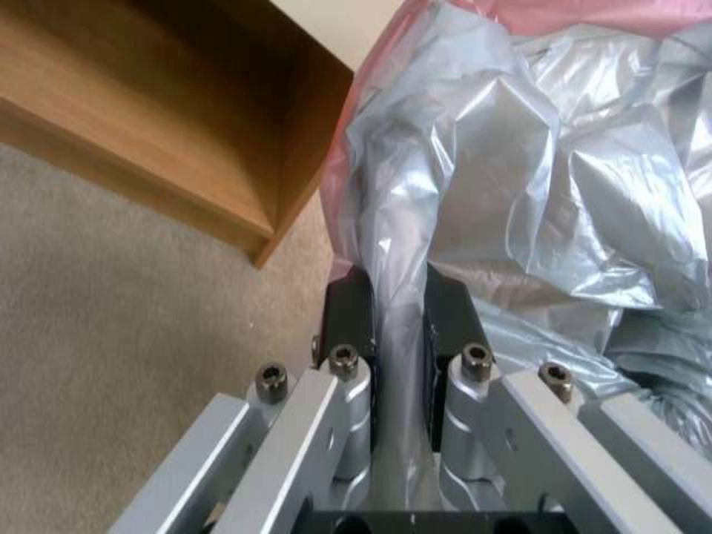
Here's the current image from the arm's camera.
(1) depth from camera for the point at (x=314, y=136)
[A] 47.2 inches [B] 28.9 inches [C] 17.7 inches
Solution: C
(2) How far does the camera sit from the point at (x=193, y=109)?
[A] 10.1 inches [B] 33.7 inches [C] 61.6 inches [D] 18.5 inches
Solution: D
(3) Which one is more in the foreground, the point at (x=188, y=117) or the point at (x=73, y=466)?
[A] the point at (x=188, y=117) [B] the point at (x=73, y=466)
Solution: B
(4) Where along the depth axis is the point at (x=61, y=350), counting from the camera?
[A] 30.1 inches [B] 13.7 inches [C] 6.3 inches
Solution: B
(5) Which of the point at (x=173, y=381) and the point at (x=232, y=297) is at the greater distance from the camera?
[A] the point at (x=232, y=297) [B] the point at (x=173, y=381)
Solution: A
